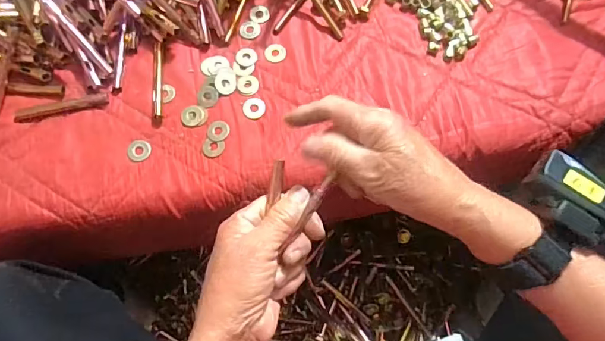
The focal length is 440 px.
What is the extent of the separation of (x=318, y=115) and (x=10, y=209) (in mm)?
298

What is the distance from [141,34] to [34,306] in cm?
27.4

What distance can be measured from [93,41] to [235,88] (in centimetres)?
15.2

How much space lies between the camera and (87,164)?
41.3cm

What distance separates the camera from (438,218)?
305 millimetres

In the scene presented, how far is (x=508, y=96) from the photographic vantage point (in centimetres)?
43.8

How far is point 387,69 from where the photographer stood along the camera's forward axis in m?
0.45

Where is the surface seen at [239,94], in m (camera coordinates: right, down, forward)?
(-0.063, -0.076, 0.438)

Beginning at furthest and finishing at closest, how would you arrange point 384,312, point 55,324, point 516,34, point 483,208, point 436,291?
1. point 436,291
2. point 384,312
3. point 516,34
4. point 55,324
5. point 483,208

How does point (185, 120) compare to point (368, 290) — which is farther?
point (368, 290)

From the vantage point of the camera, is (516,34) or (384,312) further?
(384,312)

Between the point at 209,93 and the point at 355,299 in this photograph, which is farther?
the point at 355,299

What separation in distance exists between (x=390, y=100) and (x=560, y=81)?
168 millimetres

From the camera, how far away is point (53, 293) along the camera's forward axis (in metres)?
0.36

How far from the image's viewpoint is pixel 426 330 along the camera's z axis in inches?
24.57

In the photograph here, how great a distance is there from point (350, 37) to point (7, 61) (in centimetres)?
34.3

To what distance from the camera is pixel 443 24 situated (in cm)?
45.8

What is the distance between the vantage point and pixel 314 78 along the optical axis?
17.50 inches

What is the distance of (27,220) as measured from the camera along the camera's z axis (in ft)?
1.31

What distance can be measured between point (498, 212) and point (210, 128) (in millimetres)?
262

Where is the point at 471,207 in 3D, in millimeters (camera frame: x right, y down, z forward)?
(110, 24, 296)

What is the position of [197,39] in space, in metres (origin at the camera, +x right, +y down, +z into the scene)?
(-0.109, -0.135, 0.450)

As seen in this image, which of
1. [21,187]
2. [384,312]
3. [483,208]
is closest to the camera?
[483,208]
